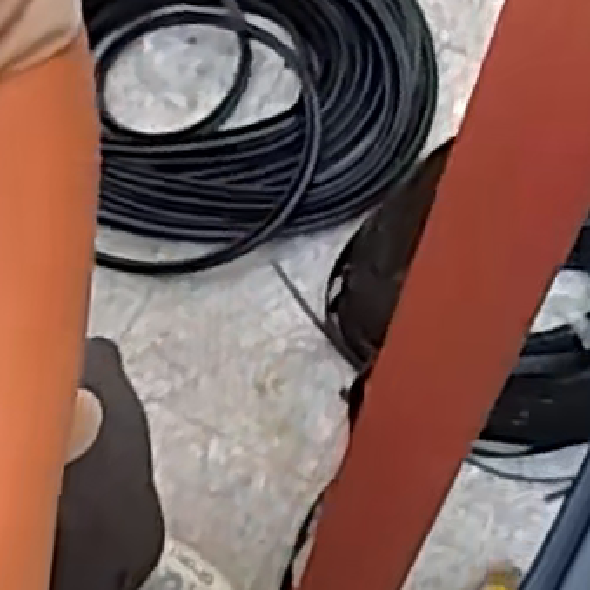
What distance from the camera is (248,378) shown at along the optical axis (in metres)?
1.540

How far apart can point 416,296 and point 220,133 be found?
883 mm

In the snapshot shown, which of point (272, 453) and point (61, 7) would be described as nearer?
point (61, 7)

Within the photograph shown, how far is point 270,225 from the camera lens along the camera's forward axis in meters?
1.546

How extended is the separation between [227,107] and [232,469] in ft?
1.529

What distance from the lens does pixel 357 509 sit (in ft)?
3.018

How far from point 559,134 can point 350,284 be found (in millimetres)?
919

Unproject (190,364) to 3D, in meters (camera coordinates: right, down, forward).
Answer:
(-0.133, 0.089, 1.557)

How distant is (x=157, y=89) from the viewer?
5.330 ft

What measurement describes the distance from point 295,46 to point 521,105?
104.2 cm

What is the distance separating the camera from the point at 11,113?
0.341 metres

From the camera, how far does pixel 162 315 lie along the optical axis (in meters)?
1.573

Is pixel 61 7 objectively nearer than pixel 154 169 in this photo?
Yes

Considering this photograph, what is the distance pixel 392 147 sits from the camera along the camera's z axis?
1.540 m

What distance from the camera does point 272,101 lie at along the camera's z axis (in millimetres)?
1574

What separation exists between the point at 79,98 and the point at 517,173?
1.094 ft

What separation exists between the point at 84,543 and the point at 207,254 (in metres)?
0.757

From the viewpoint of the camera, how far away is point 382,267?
1.500 meters

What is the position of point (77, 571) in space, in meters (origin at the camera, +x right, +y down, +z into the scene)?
(-0.150, 0.191, 0.848)

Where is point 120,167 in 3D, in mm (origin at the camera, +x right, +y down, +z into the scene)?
(-226, -166, 1580)

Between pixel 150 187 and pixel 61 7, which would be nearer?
pixel 61 7
